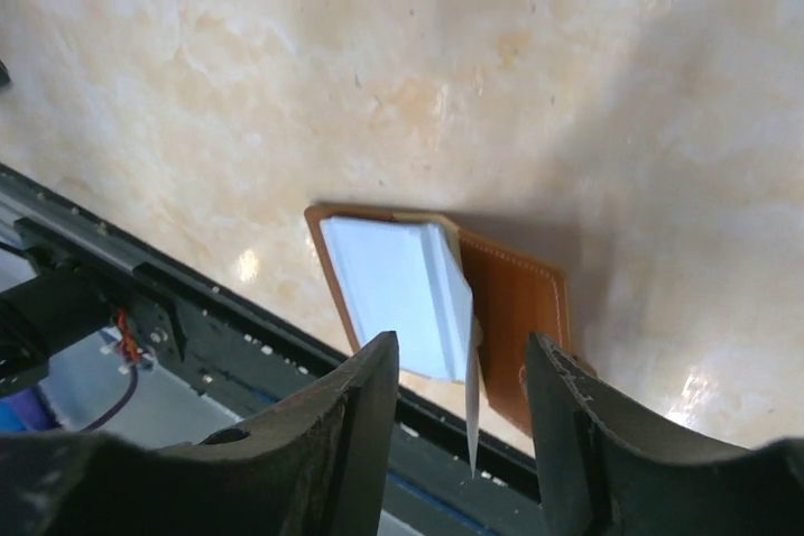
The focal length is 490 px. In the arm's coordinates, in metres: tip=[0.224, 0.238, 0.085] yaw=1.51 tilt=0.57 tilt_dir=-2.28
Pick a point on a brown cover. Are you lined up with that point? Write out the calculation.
Brown cover: pixel (518, 285)
Spot straight below the gripper: (543, 242)
Error right in the image ≈ -0.007 m
Error up in the image ≈ -0.018 m
Image right, in the arm's axes = (cos(yaw), sin(yaw)) = (cos(1.51), sin(1.51)) = (0.061, 0.998)
Image up, in the arm's axes = (-sin(yaw), cos(yaw)) = (-0.998, 0.061)
Move = error right * image right + error up * image up = -0.007 * (0.061, 0.998) + (-0.018) * (-0.998, 0.061) = (0.018, -0.008) m
Goal = tip + move = (0.224, 0.238) + (0.018, -0.008) = (0.242, 0.230) m
Distance to move = sqrt(0.018^2 + (-0.008)^2) = 0.01970 m
Lined up (within 0.02 m)? 0.01970 < 0.02, so yes
